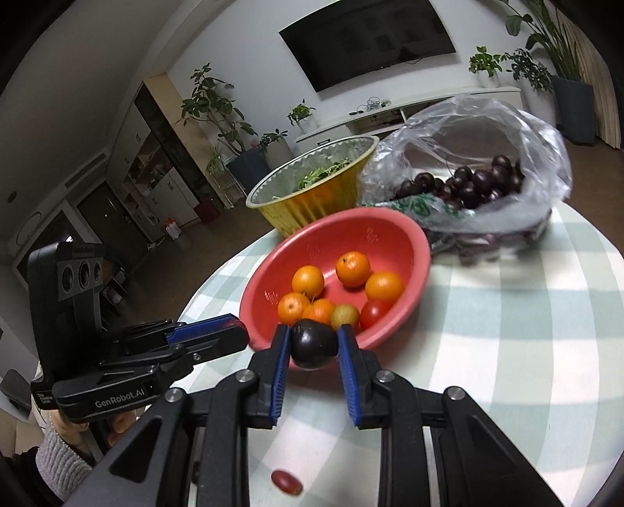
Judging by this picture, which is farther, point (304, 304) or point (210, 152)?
point (210, 152)

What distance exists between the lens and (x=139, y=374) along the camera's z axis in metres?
0.092

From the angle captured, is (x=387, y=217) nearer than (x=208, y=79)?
Yes

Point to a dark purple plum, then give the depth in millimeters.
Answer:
(314, 348), 115 millimeters

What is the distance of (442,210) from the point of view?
0.192 meters

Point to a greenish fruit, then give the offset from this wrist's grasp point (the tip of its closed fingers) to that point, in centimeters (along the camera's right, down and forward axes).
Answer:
(344,315), offset (2.6, 0.2, 7.3)

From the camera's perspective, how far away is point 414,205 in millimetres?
224

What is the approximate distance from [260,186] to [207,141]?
9.708 feet

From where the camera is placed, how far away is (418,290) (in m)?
0.156

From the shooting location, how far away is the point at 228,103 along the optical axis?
1.944 meters

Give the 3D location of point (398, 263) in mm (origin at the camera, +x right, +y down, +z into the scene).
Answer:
(90, -7, 240)

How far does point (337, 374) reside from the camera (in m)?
0.202

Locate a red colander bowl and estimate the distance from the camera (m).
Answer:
(406, 242), 0.214 m

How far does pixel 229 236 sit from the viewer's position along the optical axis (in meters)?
2.200

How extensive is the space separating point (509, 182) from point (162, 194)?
4463mm

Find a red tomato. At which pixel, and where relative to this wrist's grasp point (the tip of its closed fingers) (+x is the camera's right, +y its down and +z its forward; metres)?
(374, 313), offset (0.051, -0.001, 0.065)

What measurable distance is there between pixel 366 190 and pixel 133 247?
18.204ft

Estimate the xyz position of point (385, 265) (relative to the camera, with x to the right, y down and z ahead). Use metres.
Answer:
(0.082, -0.005, 0.261)

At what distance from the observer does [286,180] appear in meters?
0.480

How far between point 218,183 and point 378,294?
3082 mm

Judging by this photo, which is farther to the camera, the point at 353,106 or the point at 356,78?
the point at 353,106
